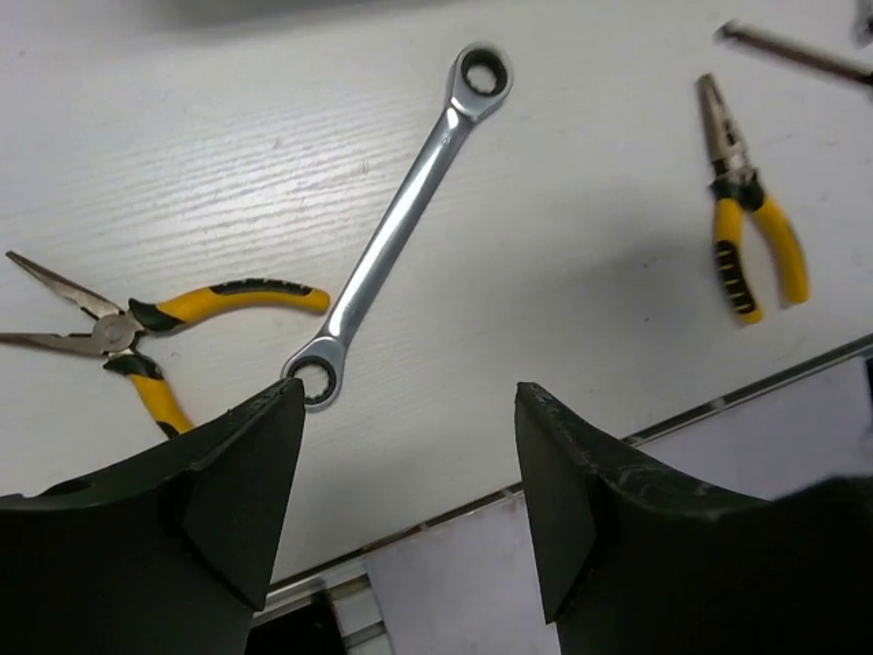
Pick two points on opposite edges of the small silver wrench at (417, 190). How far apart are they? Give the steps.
Actual span ≈ 21.2 cm
Opposite edges: (318, 368), (497, 49)
Apparent span = √((497 - 318)² + (368 - 49)²) = 366 px
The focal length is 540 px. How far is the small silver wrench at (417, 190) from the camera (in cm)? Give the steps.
Distance = focal length · actual span / apparent span = 540 · 21.2 / 366 = 31.3 cm
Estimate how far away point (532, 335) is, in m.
0.325
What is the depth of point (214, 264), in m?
0.280
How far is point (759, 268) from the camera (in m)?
0.367
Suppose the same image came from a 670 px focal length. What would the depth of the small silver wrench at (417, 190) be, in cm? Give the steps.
Distance = focal length · actual span / apparent span = 670 · 21.2 / 366 = 38.8 cm
